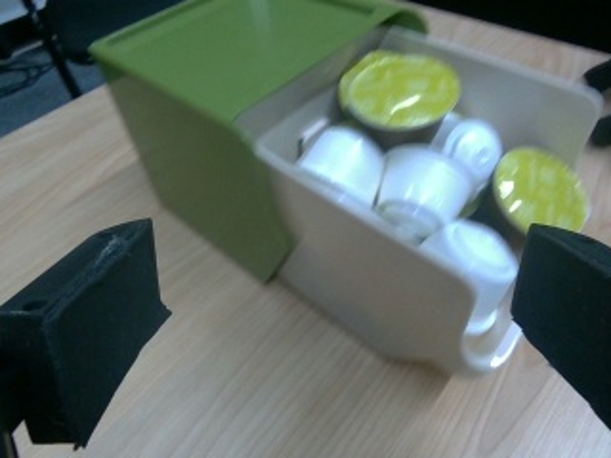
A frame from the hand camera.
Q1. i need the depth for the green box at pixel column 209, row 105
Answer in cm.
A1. 18.6 centimetres

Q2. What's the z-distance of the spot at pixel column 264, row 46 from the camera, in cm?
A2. 22.6 centimetres

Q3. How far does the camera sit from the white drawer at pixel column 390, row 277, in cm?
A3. 17.3 centimetres

